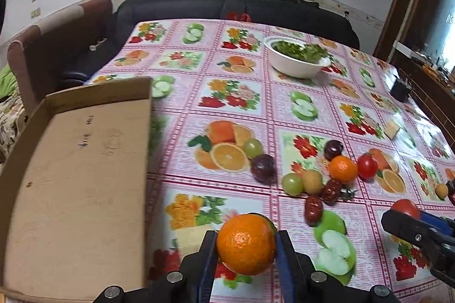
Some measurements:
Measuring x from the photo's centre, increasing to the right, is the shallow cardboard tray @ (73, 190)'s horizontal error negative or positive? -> Negative.
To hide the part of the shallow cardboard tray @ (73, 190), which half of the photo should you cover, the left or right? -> Left.
